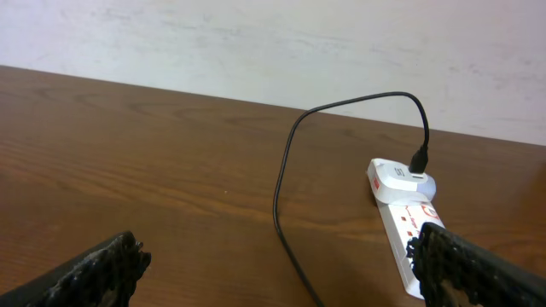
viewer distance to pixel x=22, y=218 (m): 0.29
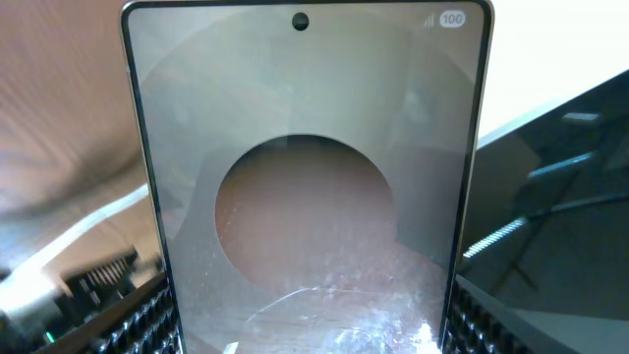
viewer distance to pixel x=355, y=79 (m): 0.07
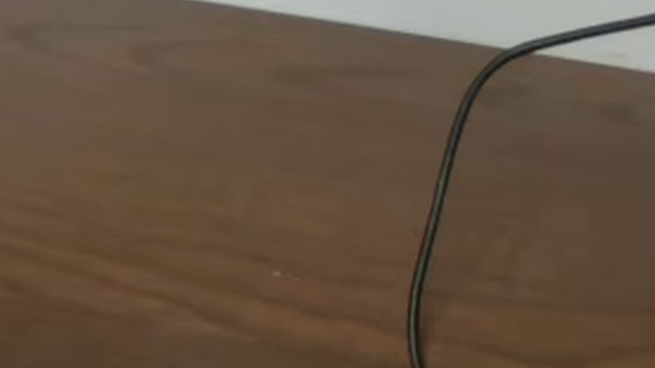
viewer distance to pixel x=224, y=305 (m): 0.34
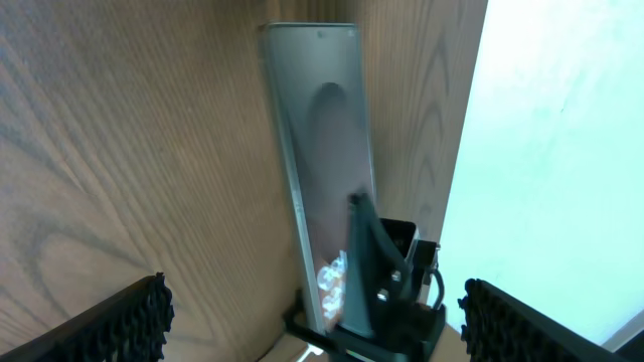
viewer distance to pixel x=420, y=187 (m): 0.61
